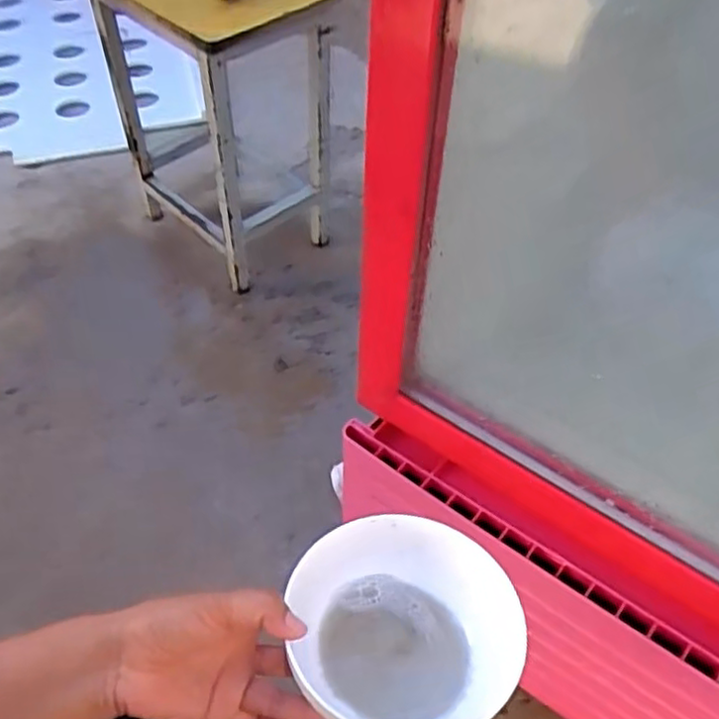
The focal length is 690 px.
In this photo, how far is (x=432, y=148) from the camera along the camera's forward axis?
0.462 meters

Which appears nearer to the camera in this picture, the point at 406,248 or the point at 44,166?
the point at 406,248

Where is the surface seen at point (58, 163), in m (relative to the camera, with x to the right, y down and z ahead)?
(-0.622, -0.397, 1.464)

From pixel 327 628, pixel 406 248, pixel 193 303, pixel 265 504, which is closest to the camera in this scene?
pixel 327 628

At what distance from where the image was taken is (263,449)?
1.024 meters

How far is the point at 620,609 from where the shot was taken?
0.571 m

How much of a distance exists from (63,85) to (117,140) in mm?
291

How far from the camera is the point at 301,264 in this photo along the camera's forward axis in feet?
4.447

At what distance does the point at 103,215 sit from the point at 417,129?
104.2cm

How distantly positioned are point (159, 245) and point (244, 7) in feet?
1.660

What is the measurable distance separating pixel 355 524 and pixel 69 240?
107.4cm

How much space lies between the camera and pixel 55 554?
2.965 ft

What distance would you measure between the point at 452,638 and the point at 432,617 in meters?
0.019

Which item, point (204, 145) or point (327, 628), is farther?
point (204, 145)

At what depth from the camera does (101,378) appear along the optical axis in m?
1.095

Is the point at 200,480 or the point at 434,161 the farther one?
the point at 200,480

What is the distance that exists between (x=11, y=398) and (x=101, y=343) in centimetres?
17.0

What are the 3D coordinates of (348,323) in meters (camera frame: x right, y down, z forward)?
(-0.021, -0.057, 1.201)

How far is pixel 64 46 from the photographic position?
1747 millimetres

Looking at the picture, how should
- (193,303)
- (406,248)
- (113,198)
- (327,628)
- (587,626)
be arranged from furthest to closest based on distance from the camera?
(113,198) > (193,303) > (587,626) > (406,248) > (327,628)

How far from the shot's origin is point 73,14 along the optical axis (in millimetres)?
1858

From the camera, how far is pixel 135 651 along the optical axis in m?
0.366

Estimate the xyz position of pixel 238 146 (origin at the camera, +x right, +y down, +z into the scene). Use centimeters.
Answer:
(-23.8, -40.7, 139.9)
